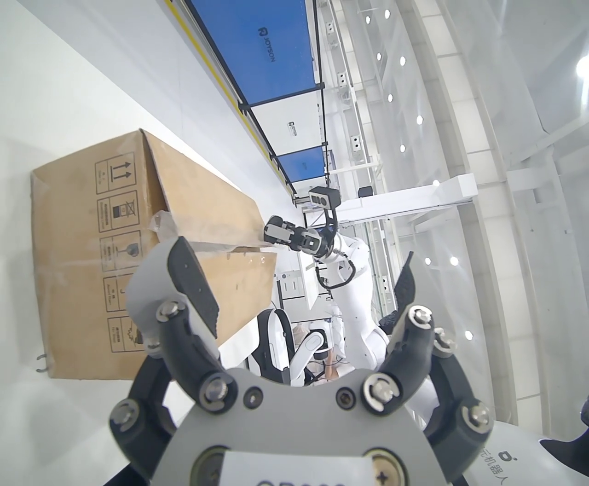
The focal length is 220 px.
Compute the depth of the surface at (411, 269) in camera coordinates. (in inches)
4.1in
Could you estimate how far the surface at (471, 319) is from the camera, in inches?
187.4in
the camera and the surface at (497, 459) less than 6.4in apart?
No
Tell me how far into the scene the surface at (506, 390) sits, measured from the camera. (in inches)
165.7in
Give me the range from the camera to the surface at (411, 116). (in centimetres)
542.3cm
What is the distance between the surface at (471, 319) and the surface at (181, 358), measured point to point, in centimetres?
631.7cm
